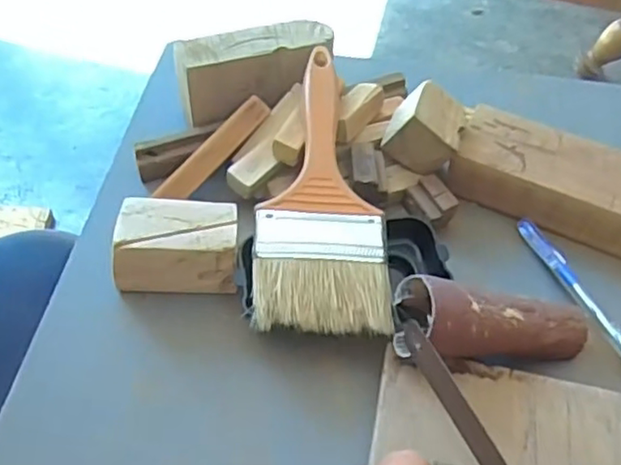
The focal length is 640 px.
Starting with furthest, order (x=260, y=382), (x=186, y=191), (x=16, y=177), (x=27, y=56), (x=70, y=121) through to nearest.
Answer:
(x=27, y=56)
(x=70, y=121)
(x=16, y=177)
(x=186, y=191)
(x=260, y=382)

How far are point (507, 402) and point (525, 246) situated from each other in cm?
11.4

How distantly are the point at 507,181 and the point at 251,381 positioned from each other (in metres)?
0.189

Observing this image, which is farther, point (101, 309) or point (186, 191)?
point (186, 191)

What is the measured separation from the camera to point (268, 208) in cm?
33.7

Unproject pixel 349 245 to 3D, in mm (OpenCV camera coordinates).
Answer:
(20, 6, 329)

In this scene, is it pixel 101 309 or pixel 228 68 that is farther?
pixel 228 68

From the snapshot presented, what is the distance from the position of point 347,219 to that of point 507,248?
111 mm

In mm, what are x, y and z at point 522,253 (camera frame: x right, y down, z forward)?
(126, 13, 380)

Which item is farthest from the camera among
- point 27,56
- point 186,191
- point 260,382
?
point 27,56

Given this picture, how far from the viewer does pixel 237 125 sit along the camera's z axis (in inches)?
15.46

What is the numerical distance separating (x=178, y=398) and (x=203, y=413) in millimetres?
15

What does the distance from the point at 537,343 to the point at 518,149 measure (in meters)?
0.129

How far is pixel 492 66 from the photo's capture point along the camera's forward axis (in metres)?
1.386

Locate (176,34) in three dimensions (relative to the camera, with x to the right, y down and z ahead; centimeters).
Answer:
(-31.5, -46.6, 150.1)

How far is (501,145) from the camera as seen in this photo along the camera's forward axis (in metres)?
0.390

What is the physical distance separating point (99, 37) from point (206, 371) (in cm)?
132.8

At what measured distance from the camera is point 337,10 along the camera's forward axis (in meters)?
1.544

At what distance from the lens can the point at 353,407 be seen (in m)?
0.325

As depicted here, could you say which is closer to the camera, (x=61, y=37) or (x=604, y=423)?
(x=604, y=423)

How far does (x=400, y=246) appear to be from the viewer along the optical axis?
1.184ft

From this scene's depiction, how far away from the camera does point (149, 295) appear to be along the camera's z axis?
1.146 feet

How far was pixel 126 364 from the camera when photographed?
12.91 inches
